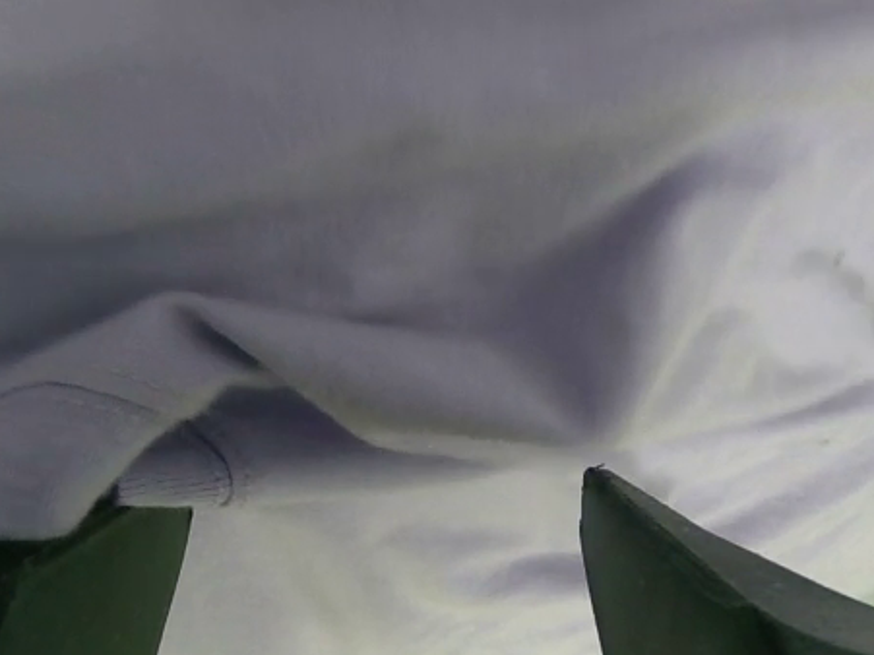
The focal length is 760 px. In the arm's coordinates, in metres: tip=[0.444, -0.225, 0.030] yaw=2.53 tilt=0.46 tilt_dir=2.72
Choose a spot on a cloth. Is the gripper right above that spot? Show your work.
Cloth: at (281, 225)
Spot straight below the gripper: (355, 436)
Gap right in the picture ≈ -0.008 m
Gap up in the picture ≈ 0.049 m
Picture right, in the arm's axes = (cos(yaw), sin(yaw)) = (cos(2.53), sin(2.53)) = (-0.819, 0.574)
Picture up, in the arm's axes = (-sin(yaw), cos(yaw)) = (-0.574, -0.819)
Move = gap right × picture right + gap up × picture up = -0.008 × (-0.819, 0.574) + 0.049 × (-0.574, -0.819) = (-0.022, -0.045) m
Goal = tip + move = (0.444, -0.225) + (-0.022, -0.045) = (0.422, -0.270) m
Length of the move = √((-0.022)² + (-0.045)²) = 0.050 m
Lined up (within 0.02 m)? 0.050 ≥ 0.02, so no
